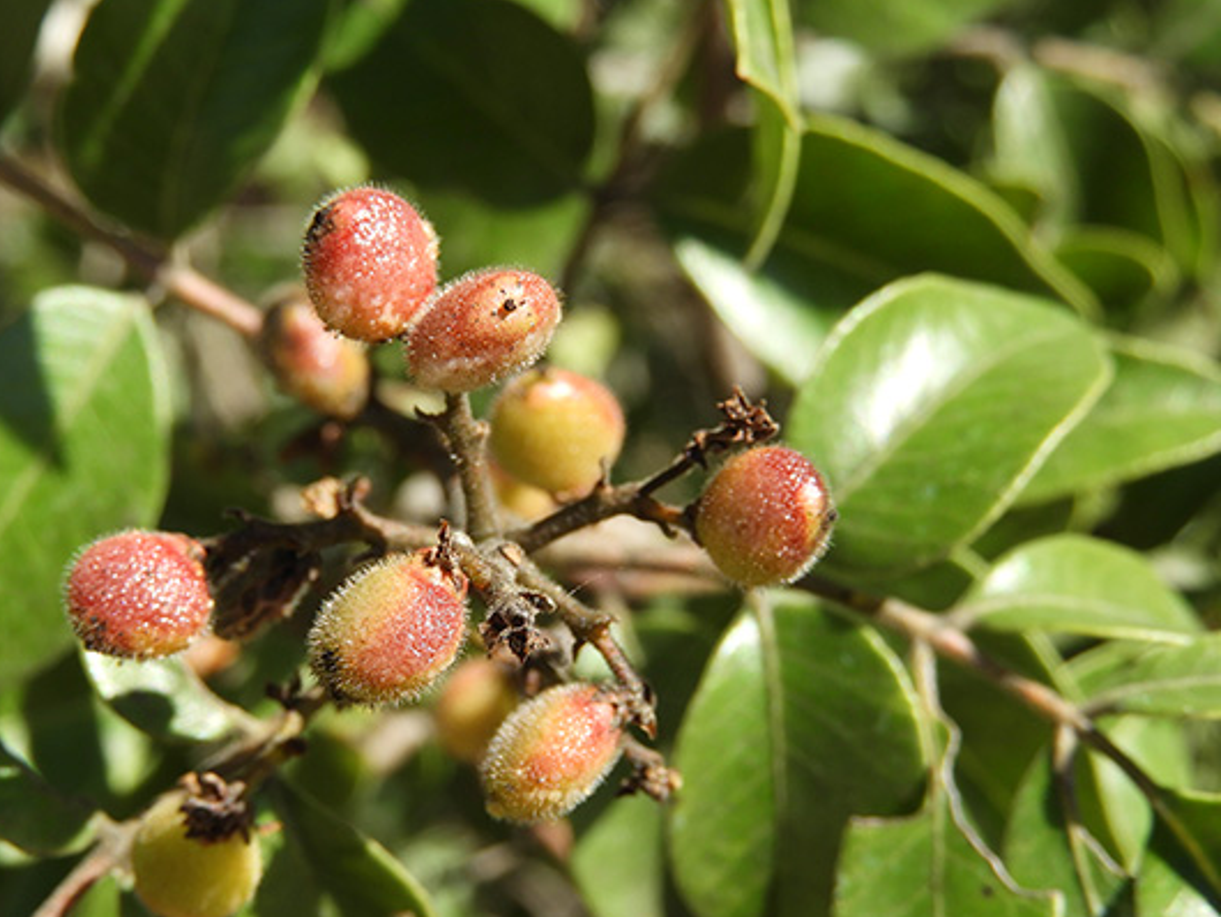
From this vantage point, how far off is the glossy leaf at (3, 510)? 5.0 inches
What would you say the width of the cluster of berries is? 1.2 inches
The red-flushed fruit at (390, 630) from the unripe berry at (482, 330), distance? 0.5 inches
